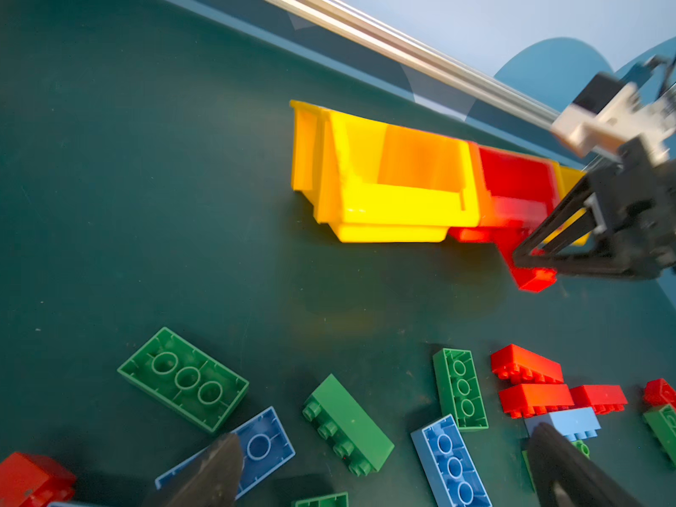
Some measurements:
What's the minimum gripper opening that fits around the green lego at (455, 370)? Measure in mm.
Approximately 38 mm
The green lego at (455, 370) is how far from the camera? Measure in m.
Approximately 0.251 m
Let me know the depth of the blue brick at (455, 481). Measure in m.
Approximately 0.210 m
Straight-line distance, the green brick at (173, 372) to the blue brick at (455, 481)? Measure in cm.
Approximately 20.5 cm
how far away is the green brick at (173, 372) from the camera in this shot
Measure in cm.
Approximately 17.1 cm
